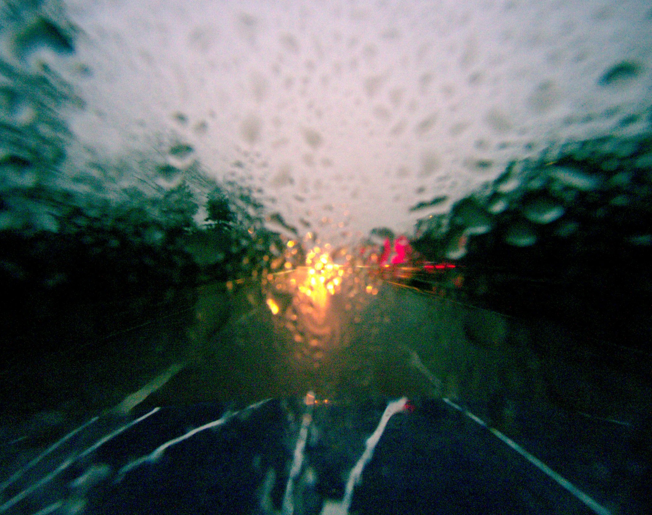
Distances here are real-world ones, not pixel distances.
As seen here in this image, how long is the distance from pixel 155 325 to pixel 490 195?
42797mm

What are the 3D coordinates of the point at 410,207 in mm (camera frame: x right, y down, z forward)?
(6654, -3944, 21270)

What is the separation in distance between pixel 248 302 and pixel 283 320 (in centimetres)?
540

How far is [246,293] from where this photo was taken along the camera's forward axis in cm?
1706

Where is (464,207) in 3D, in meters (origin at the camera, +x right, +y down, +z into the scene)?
(25.53, -9.14, 50.04)

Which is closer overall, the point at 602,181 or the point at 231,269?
the point at 602,181

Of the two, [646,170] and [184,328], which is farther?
[646,170]

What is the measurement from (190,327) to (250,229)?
50.1 m

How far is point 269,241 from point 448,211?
120 feet

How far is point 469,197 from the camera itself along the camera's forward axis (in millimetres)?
49515

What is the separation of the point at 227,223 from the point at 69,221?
22.2m

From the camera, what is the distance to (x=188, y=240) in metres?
45.9

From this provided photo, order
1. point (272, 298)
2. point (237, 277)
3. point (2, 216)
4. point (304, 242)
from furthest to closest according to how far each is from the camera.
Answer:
1. point (237, 277)
2. point (272, 298)
3. point (2, 216)
4. point (304, 242)

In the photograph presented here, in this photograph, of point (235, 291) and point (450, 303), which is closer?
point (450, 303)

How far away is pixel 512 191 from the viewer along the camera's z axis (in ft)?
132

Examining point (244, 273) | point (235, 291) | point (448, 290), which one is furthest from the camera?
point (244, 273)

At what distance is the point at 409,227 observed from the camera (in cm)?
2146

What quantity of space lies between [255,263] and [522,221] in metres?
44.4

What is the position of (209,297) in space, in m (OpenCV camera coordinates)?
(-6.70, 2.33, 14.49)

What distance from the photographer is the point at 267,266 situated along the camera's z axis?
63.3 metres

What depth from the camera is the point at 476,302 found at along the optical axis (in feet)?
31.9

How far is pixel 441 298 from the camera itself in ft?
39.0

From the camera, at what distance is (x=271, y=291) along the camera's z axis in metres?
17.2
